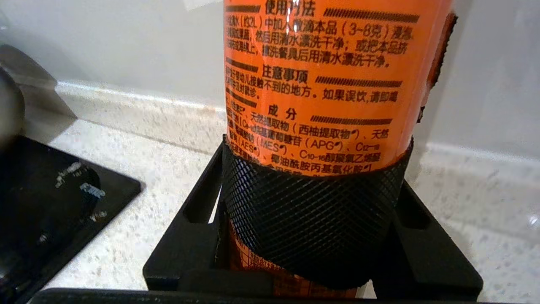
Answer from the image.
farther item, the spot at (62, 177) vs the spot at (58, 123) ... the spot at (58, 123)
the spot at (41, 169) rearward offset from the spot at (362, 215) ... 8.2 inches
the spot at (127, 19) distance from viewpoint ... 8.8 inches
